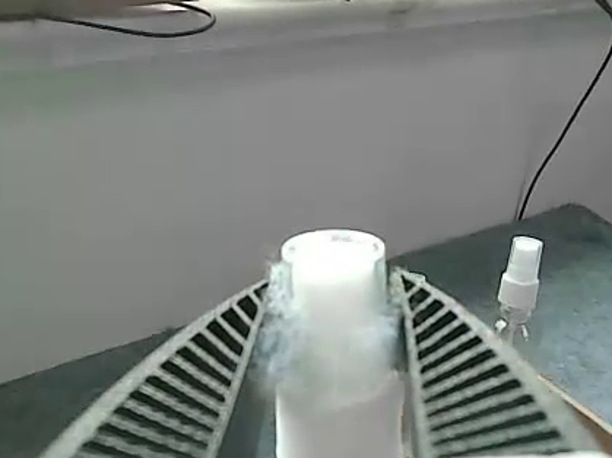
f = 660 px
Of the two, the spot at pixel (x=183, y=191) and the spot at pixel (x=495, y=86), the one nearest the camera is the spot at pixel (x=183, y=191).
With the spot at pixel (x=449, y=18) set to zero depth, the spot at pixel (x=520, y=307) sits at -18.2 centimeters.
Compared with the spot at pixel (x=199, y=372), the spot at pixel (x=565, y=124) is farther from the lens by 65.8 centimeters.
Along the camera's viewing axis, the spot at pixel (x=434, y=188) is 68.4 centimeters out.
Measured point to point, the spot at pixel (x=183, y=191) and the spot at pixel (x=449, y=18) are 28.9 centimeters apart.
